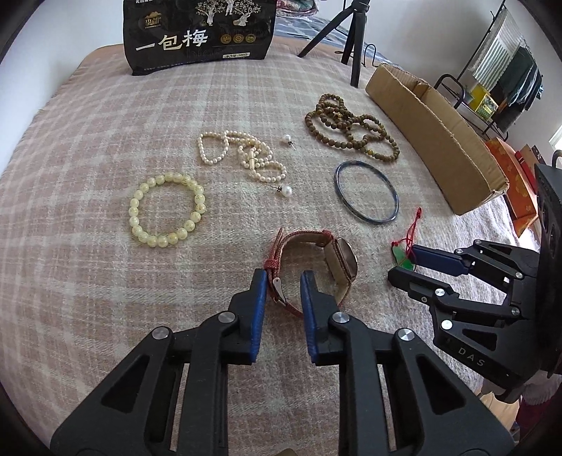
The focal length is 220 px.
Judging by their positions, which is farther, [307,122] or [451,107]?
[451,107]

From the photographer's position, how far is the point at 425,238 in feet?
0.595

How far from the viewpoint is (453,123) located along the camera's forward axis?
282 millimetres

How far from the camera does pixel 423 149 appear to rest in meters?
0.231

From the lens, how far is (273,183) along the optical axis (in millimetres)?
171

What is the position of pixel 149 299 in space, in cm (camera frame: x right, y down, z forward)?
(-8.3, 4.9, 11.2)

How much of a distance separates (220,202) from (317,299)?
0.099 m

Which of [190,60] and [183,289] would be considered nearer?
[183,289]

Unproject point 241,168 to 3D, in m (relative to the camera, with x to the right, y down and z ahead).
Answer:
(-0.032, -0.043, 0.171)

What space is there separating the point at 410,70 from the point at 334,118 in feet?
6.870

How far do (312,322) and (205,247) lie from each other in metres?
0.088

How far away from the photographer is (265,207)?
15.9cm

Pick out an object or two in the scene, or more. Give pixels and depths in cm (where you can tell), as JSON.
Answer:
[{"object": "pale bead bracelet", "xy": [167, 209]}, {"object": "pearl strand", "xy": [242, 154]}, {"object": "wristwatch", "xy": [316, 260], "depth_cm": 14.9}]

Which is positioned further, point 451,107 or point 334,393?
point 451,107

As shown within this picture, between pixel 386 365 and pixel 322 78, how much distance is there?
37.4 centimetres

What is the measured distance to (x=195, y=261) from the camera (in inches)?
5.14

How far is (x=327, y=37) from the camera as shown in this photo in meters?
0.587

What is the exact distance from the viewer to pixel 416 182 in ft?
0.705
